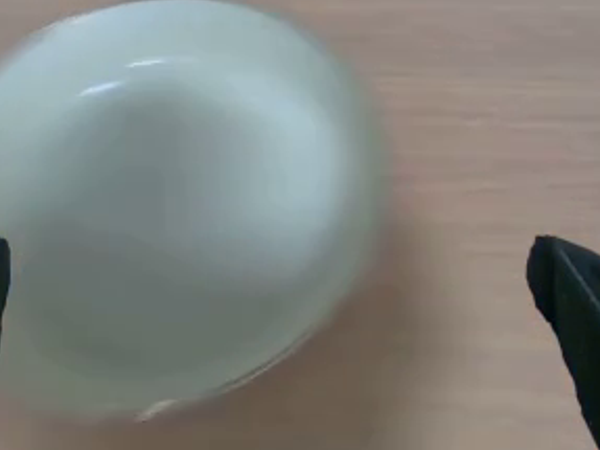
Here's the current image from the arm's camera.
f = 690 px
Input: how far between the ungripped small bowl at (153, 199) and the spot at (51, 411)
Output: roughly 7.8 cm
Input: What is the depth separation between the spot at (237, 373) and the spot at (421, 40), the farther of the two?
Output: The gap is 7.6 cm.
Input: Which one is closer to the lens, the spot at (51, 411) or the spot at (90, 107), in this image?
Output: The spot at (51, 411) is in front.
